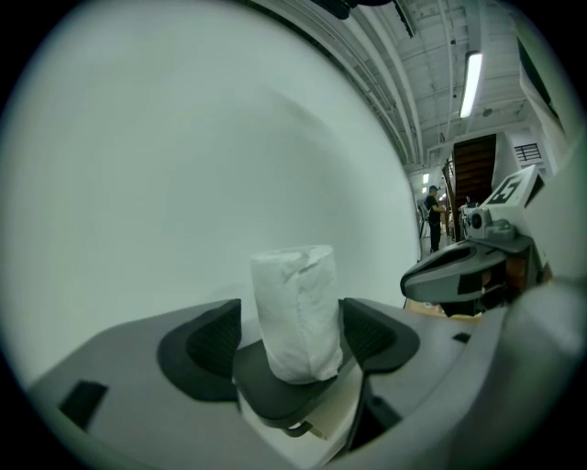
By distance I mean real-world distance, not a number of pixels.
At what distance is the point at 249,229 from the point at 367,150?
0.687 m

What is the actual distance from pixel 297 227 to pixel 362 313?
147 millimetres

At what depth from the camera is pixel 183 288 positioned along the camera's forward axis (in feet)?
0.325

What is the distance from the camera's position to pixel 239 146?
15.1 centimetres

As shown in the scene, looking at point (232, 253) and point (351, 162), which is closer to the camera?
point (232, 253)

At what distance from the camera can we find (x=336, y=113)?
0.393m

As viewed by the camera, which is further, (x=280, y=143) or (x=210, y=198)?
(x=280, y=143)

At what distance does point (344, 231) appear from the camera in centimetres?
28.3

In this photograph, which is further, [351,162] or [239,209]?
[351,162]

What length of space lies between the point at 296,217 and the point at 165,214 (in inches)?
6.13

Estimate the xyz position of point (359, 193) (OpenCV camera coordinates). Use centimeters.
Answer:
(18.9, -11.9, 37.3)

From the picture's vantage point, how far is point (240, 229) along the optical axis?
142 millimetres

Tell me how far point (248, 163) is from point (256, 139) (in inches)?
1.80

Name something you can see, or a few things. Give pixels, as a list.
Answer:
- roll (296,312)

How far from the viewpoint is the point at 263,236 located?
0.159 m

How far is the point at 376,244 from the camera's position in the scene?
1.371 ft

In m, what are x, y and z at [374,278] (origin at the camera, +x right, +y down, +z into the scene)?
(0.244, 0.136, 0.376)

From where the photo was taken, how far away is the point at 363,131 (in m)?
0.596
